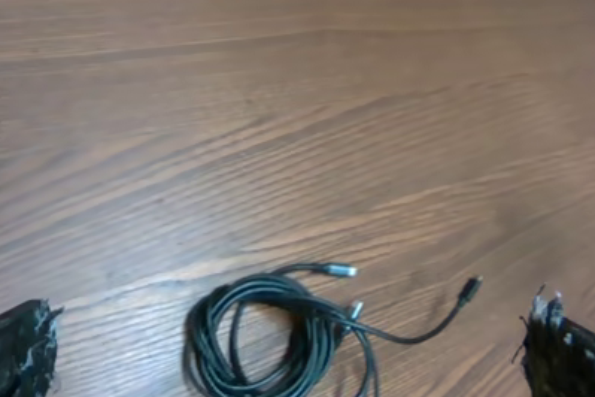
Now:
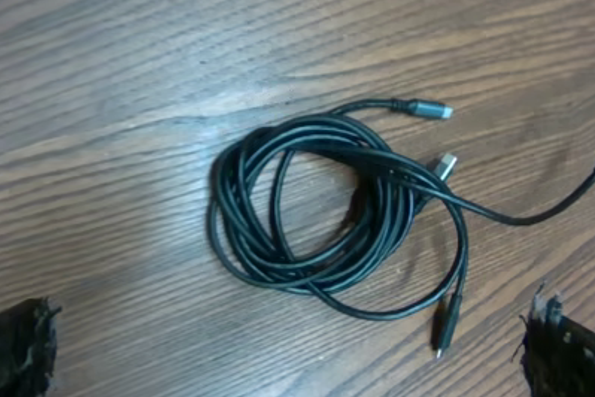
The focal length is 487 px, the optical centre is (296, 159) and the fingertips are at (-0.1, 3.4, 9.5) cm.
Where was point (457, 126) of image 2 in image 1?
[361, 281]
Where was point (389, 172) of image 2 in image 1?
[313, 311]
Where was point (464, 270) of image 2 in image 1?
[378, 385]
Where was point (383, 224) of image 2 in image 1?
[312, 353]
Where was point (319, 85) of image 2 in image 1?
[261, 256]
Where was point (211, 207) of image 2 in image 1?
[187, 347]
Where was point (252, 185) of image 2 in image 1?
[217, 328]
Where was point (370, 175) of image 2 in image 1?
[301, 317]
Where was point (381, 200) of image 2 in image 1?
[309, 336]
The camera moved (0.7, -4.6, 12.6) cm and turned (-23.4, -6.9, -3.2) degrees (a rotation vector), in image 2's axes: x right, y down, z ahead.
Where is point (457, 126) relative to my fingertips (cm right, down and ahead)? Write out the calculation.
In image 1: (361, 281)
Lens distortion: small
Without the rotation = (361, 281) rotated by (23.4, 6.9, 3.2) degrees = (420, 84)
Parallax in y = 84 - 126 = -42 px
Pixels from centre = 84 - 159 = -75 px
Depth = (focal length * move down - pixels from centre * move ahead) / parallax = (487 * (-4.6) - (-75) * 12.6) / (-42) = (-2240.2 - (-945)) / (-42) = -1295.2 / (-42) = 30.8 cm
Right of the camera = (x - centre x) * depth / focal length = (457 - 296) * 30.8 / 487 = 10.2 cm
Down from the camera = (y - centre y) * depth / focal length = (126 - 159) * 30.8 / 487 = -2.1 cm
Offset = (right, down, depth) - fingertips = (10.2, -2.1, 30.8) - (-0.1, 3.4, 9.5) = (10.3, -5.5, 21.3) cm
Is that point where the fingertips would close? no
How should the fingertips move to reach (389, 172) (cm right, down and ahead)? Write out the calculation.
In image 1: (313, 311)
Lens distortion: small
Without the rotation = (313, 311) rotated by (23.4, 6.9, 3.2) degrees = (368, 110)
Parallax in y = 110 - 172 = -62 px
Pixels from centre = 110 - 159 = -49 px
Depth = (focal length * move down - pixels from centre * move ahead) / parallax = (487 * (-4.6) - (-49) * 12.6) / (-62) = (-2240.2 - (-617.4)) / (-62) = -1622.8 / (-62) = 26.2 cm
Right of the camera = (x - centre x) * depth / focal length = (389 - 296) * 26.2 / 487 = 5.0 cm
Down from the camera = (y - centre y) * depth / focal length = (172 - 159) * 26.2 / 487 = 0.7 cm
Offset = (right, down, depth) - fingertips = (5.0, 0.7, 26.2) - (-0.1, 3.4, 9.5) = (5.1, -2.7, 16.7) cm
Is that point where the fingertips would close? no
